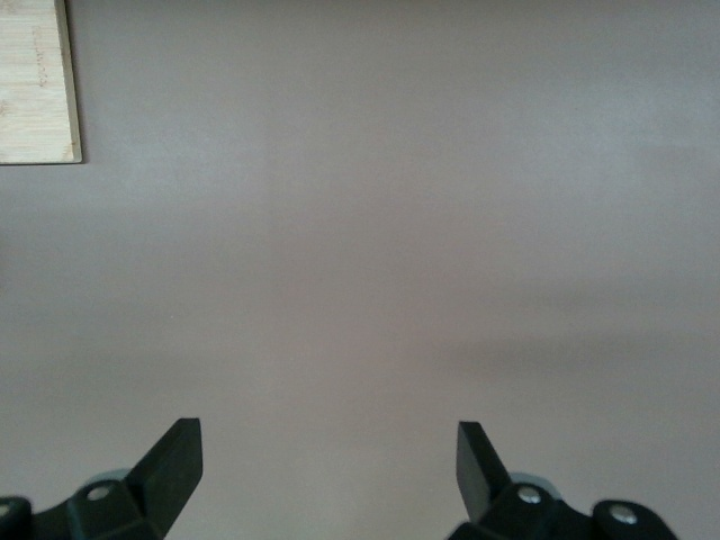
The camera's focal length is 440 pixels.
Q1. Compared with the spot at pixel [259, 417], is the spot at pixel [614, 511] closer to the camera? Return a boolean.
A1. true

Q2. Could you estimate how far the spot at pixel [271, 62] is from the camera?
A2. 20.8 in

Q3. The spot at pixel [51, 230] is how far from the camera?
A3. 22.3 in

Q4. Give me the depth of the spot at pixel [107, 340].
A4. 23.2 in

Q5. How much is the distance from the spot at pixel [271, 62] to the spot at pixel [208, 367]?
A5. 15.9 in

